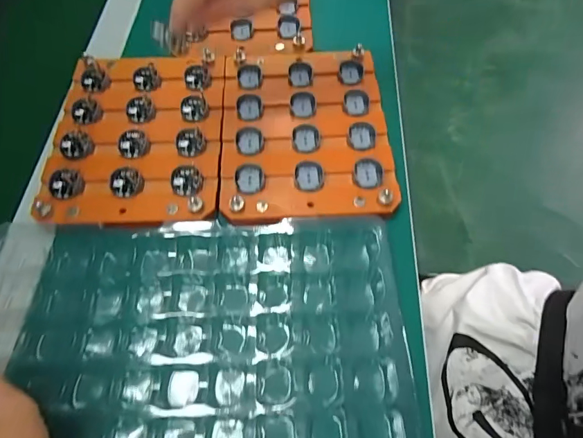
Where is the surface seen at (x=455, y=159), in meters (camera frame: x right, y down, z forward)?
(0.512, -0.184, 1.205)

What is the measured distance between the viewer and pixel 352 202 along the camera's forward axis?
31.9cm

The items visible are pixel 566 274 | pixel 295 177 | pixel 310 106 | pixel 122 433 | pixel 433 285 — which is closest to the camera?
pixel 122 433

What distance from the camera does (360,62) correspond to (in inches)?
15.27

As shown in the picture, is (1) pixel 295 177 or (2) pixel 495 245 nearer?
(1) pixel 295 177

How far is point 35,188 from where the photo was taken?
1.086ft

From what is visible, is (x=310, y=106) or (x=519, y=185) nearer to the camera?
(x=310, y=106)

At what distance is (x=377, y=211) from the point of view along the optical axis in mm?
315

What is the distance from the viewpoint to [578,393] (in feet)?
0.988

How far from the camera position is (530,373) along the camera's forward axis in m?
0.351

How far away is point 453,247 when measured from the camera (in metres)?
1.134

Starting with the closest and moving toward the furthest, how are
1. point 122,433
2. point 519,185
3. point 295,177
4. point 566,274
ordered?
point 122,433
point 295,177
point 566,274
point 519,185

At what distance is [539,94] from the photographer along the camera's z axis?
3.986ft

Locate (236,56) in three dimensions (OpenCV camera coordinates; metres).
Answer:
(-0.055, -0.162, 0.386)

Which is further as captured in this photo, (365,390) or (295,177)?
(295,177)

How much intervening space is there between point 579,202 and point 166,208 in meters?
1.208

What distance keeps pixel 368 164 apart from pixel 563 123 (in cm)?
115.2

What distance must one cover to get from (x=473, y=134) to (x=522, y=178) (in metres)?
0.197

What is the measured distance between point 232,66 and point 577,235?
1.108 meters

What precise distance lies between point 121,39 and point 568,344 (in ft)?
1.963

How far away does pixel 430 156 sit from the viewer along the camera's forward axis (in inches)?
47.79

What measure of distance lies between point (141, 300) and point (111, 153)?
0.134 meters

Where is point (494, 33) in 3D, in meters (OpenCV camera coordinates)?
(0.771, -0.703, 1.469)
